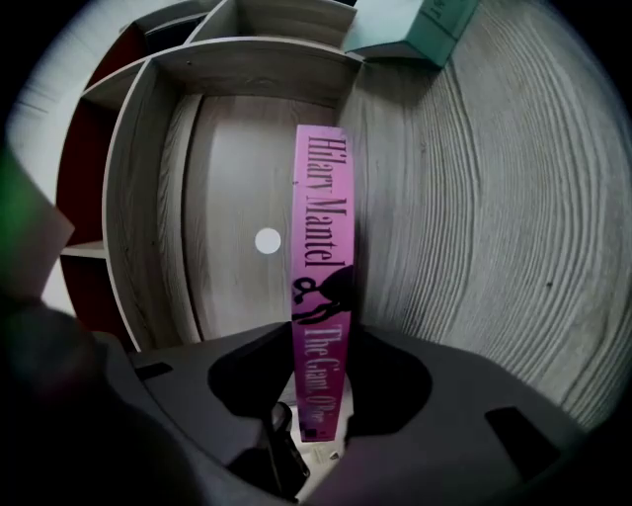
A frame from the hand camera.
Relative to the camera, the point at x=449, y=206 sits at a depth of 7.1 centimetres.
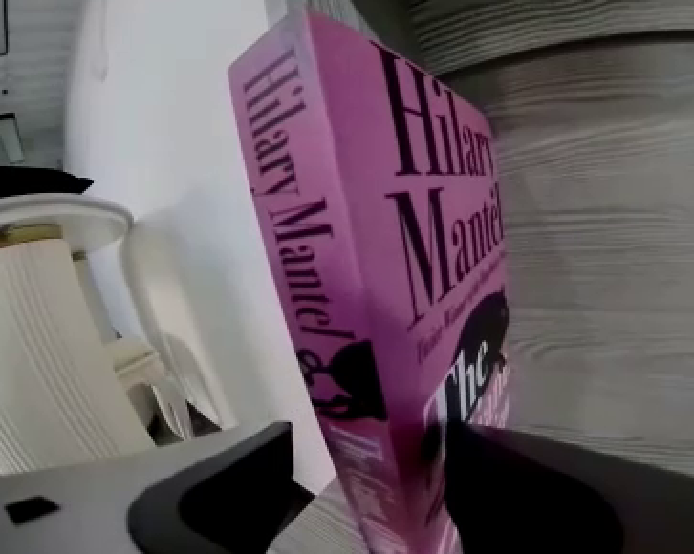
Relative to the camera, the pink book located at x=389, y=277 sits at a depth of 7.1 centimetres.
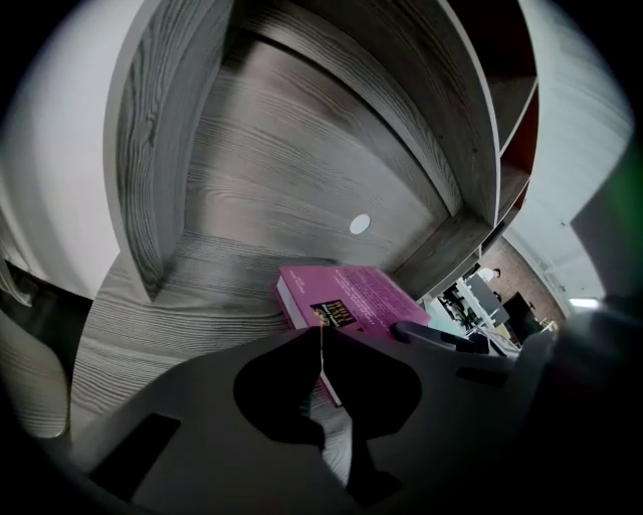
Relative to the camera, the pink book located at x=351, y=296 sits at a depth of 19.9 centimetres.
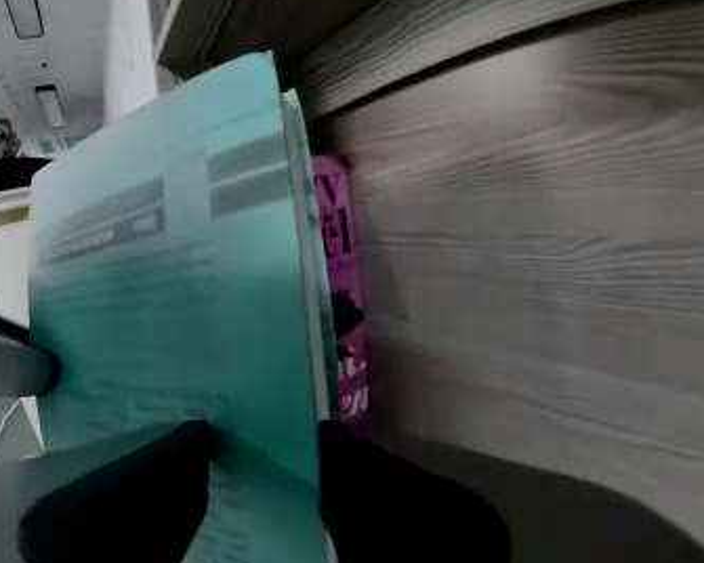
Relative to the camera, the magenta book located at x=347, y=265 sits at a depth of 26.7 centimetres.
